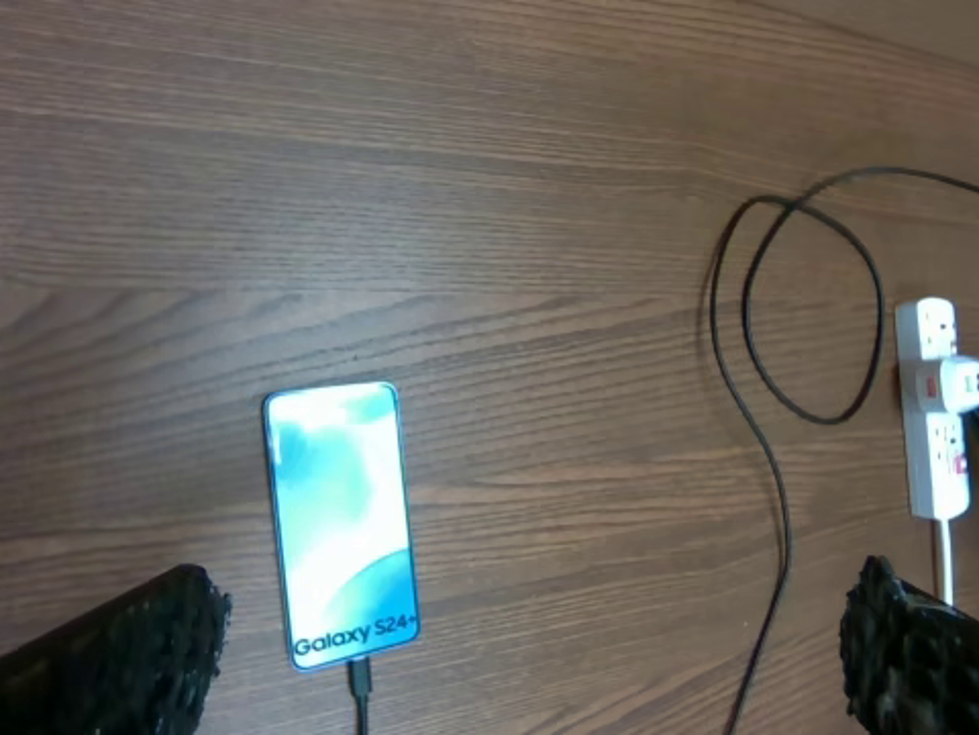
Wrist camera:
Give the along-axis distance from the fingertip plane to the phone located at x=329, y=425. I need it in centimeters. ~26 cm.
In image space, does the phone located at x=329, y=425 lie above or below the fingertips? Above.
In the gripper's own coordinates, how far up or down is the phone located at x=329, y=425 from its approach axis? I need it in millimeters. 126 mm down.
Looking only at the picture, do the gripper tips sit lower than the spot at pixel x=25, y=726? No.
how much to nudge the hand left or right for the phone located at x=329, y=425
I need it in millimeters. 123 mm left.
